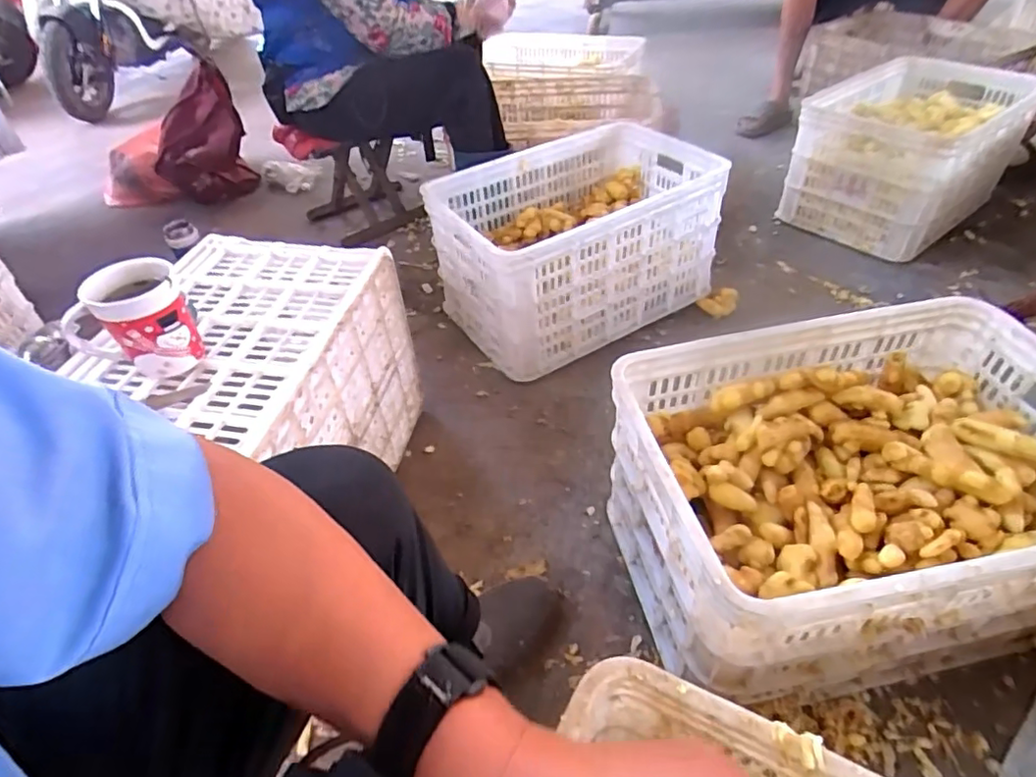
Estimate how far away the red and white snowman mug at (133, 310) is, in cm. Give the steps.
Edge pixels: (62, 321), (197, 321)
Actual span ≈ 15.2 cm
Apparent span = 197 - 62 = 135 px
Focal length ≈ 580 px
Depth = focal length * actual span / apparent span = 580 * 15.2 / 135 = 65.3 cm
